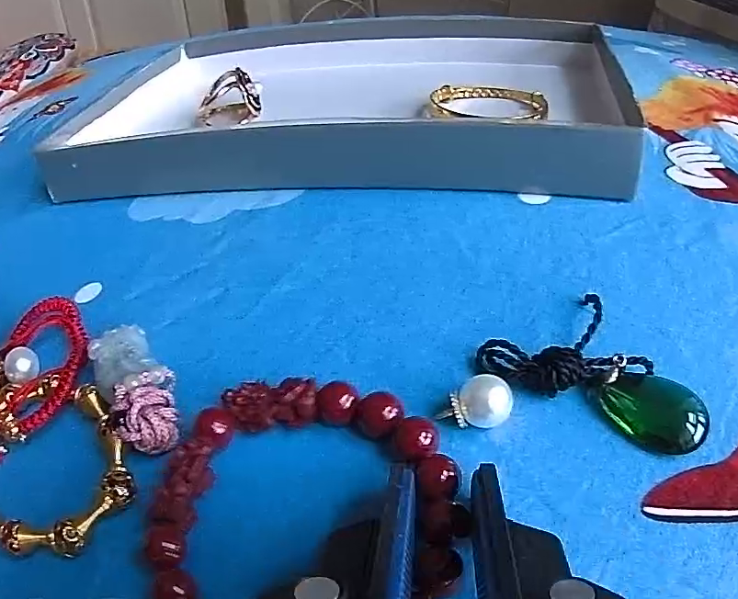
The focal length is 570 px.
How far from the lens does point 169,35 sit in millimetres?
995

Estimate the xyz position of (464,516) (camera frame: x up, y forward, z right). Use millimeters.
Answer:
(-48, 117, 20)

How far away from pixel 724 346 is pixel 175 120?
320 mm

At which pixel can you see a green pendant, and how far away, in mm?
(655, 415), 129 mm

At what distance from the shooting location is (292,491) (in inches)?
5.34

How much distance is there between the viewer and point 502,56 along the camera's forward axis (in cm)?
33.5

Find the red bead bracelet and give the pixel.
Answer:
[288,401]

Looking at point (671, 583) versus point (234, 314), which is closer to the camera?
point (671, 583)

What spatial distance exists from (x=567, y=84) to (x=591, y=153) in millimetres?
132

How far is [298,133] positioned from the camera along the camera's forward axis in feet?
0.729

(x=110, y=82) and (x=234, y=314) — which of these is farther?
(x=110, y=82)

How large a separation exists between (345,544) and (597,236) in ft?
0.497

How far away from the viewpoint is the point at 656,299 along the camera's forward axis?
16.8 centimetres

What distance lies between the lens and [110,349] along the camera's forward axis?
16.5cm

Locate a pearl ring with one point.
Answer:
[487, 401]

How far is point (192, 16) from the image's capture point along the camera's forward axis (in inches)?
38.00

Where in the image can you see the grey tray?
(343, 167)

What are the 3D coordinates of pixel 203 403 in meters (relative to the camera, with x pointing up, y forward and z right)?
(-0.030, 0.161, -0.049)

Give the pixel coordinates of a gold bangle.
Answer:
[490,103]

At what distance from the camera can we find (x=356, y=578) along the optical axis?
0.267 ft

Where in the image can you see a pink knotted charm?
(147, 415)

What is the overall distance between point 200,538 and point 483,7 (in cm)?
96.5

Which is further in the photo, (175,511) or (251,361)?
(251,361)
